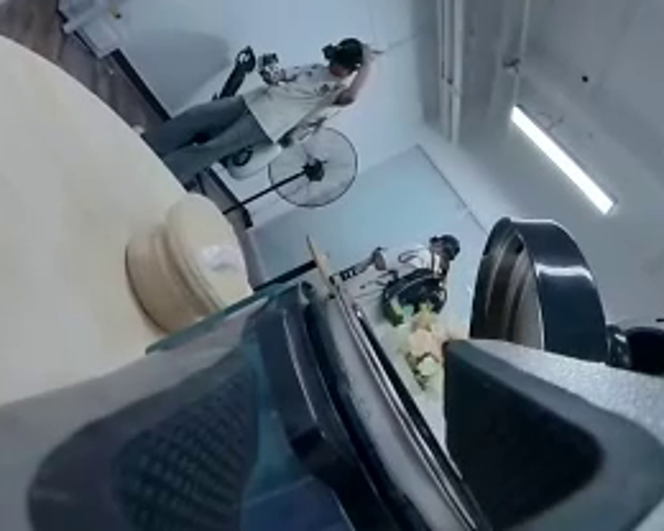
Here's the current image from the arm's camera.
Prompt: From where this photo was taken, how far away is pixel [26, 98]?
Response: about 0.3 m

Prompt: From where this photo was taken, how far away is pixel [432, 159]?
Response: about 4.5 m

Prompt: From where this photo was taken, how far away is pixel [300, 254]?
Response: about 4.5 m

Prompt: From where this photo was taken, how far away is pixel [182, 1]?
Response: about 2.3 m

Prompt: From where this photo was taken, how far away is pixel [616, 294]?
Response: about 3.5 m

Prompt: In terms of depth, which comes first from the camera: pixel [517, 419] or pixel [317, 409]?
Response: pixel [517, 419]

